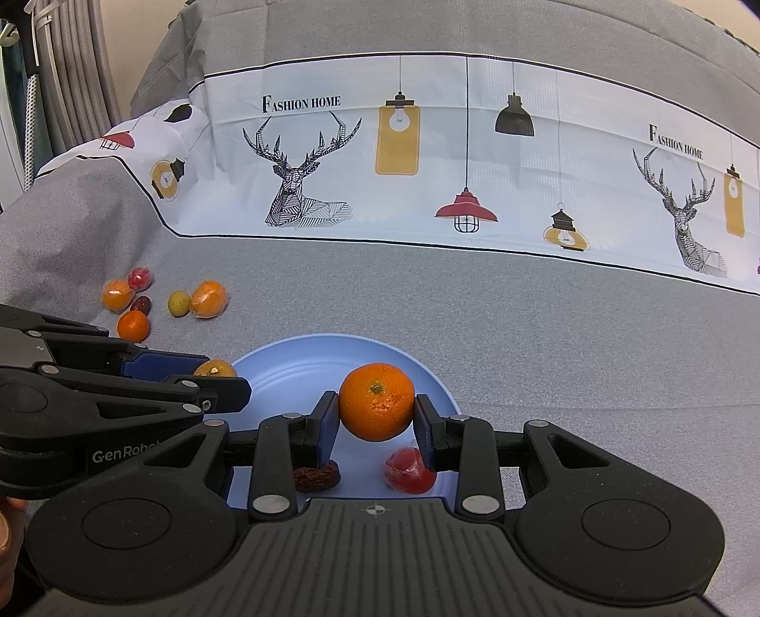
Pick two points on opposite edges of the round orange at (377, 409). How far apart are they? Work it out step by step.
Actual size ~ 3.3 cm
Endpoints: (377, 362), (377, 442)
Apparent size = 442 - 362 = 80 px
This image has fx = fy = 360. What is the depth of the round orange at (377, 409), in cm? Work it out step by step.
Depth = focal length * actual size / apparent size = 360 * 3.3 / 80 = 14.8 cm
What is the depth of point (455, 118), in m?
0.443
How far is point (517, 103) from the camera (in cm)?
41.6
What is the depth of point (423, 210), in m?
0.456
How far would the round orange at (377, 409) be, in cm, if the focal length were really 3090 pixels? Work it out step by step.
Depth = focal length * actual size / apparent size = 3090 * 3.3 / 80 = 127.5 cm
